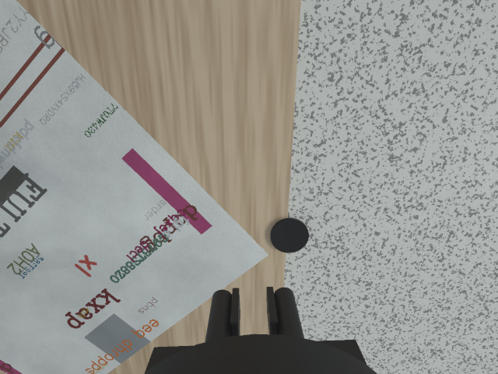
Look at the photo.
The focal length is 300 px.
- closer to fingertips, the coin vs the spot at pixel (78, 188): the coin
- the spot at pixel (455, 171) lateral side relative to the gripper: right
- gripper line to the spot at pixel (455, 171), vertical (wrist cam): up 3 cm
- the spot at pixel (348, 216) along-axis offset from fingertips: 7 cm
